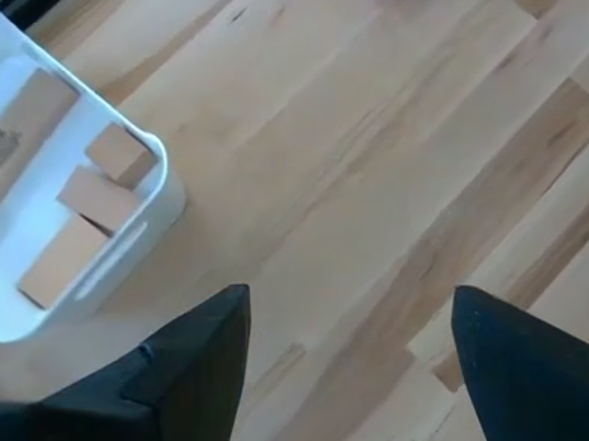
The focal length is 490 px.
the point at (329, 316) camera distance - 329 mm
the point at (448, 425) to the point at (430, 381) dist - 30 mm
the point at (448, 425) depth (from camera) - 315 mm
sensor-to-point at (430, 381) distance - 320 mm
the point at (267, 113) distance to camera - 355 mm
